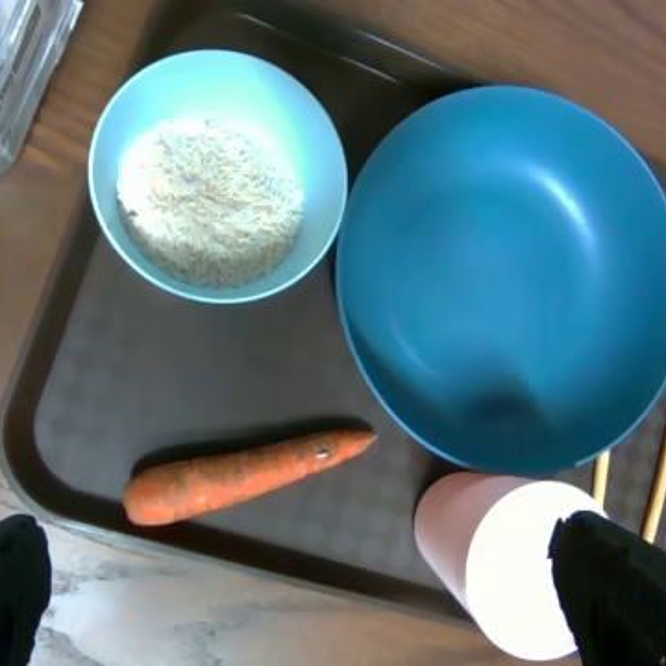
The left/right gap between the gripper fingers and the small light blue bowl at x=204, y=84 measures 2 inches to the left.
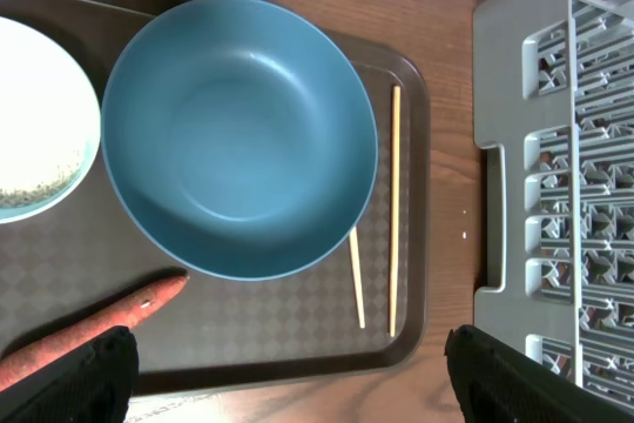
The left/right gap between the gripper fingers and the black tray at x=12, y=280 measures 7 inches to the left.
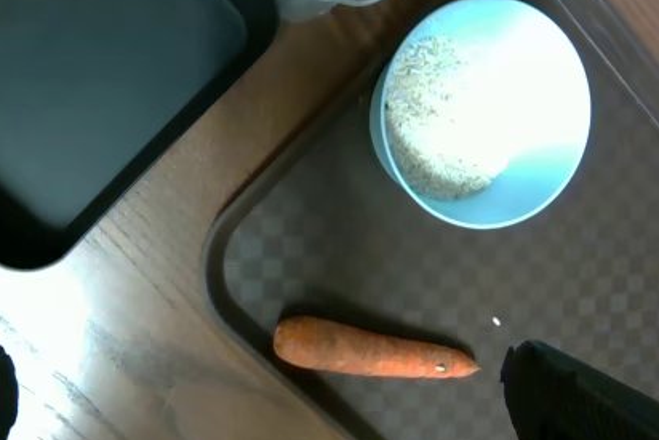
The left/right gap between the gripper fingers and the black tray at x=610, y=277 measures 9 inches to the right.
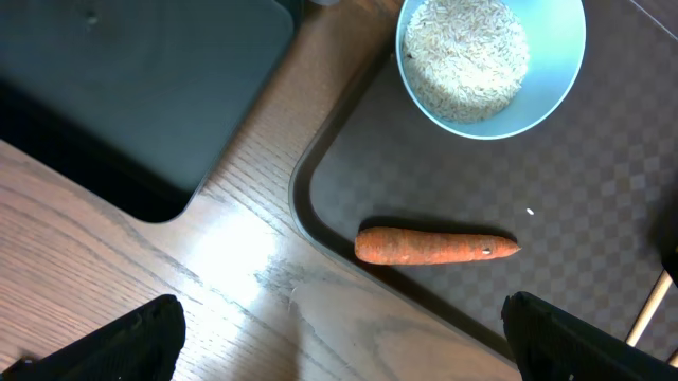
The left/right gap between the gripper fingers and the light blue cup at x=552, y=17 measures 6 inches to the right.
